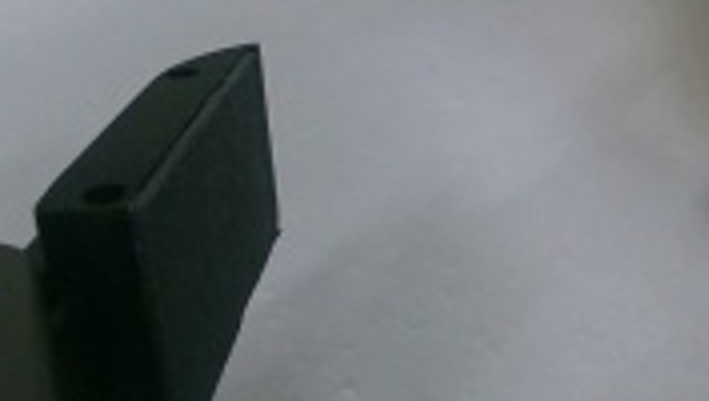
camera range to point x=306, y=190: 6 inches
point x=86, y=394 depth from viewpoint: 3 inches
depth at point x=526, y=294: 5 inches
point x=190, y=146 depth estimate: 3 inches
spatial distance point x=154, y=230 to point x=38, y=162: 3 inches
